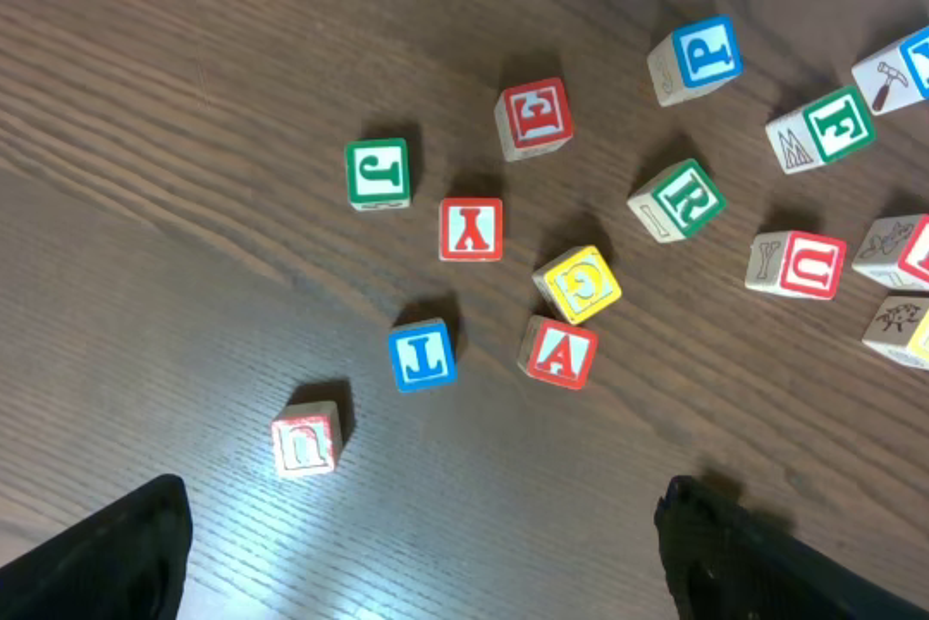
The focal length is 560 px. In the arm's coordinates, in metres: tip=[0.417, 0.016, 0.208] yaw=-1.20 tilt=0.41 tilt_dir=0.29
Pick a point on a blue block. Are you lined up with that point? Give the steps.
Blue block: at (422, 355)
Going straight down, the gripper lands at: (405, 361)
Offset right in the image ≈ 0.008 m
Offset up in the image ≈ 0.003 m
Image right, in the arm's axes = (cos(yaw), sin(yaw)) = (cos(-1.20), sin(-1.20)) = (0.362, -0.932)
Image up, in the arm's axes = (-sin(yaw), cos(yaw)) = (0.932, 0.362)
Move = offset right × image right + offset up × image up = 0.008 × (0.362, -0.932) + 0.003 × (0.932, 0.362) = (0.006, -0.006) m
Target = tip + move = (0.417, 0.016) + (0.006, -0.006) = (0.423, 0.010) m
Length of the move = √(0.006² + (-0.006)²) = 0.008 m
Lined up (within 0.02 m)? 0.008 < 0.02, so yes
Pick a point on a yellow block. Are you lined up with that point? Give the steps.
Yellow block: at (582, 285)
Going straight down, the gripper lands at: (405, 361)
Offset right in the image ≈ 0.087 m
Offset up in the image ≈ 0.038 m
Image right, in the arm's axes = (cos(yaw), sin(yaw)) = (cos(-1.20), sin(-1.20)) = (0.362, -0.932)
Image up, in the arm's axes = (-sin(yaw), cos(yaw)) = (0.932, 0.362)
Move = offset right × image right + offset up × image up = 0.087 × (0.362, -0.932) + 0.038 × (0.932, 0.362) = (0.067, -0.067) m
Target = tip + move = (0.417, 0.016) + (0.067, -0.067) = (0.484, -0.051) m
Length of the move = √(0.067² + (-0.067)²) = 0.095 m
Lined up (within 0.02 m)? 0.095 ≥ 0.02, so no
